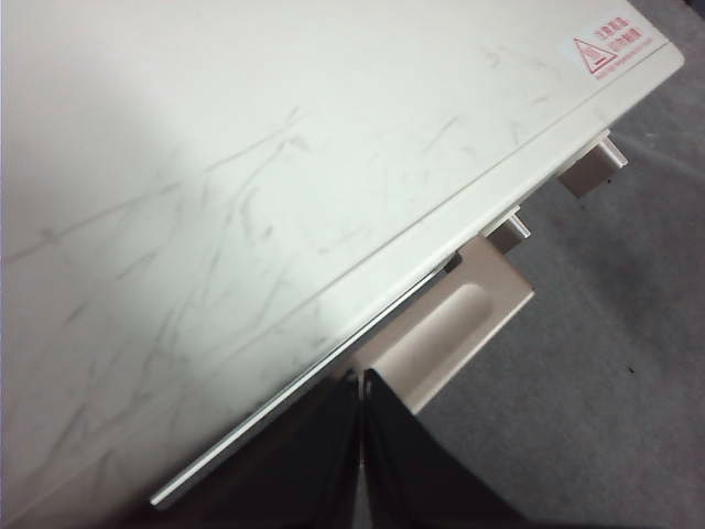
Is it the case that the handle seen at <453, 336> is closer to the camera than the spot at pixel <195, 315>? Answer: No.
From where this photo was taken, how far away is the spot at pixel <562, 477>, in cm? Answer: Approx. 34.4 cm.
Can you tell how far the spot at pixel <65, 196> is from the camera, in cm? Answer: Approx. 11.3 cm.
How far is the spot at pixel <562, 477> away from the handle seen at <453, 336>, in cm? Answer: Approx. 26.3 cm.
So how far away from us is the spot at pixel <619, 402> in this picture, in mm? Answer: Approx. 382 mm.
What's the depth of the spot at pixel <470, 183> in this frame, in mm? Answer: Approx. 150 mm.
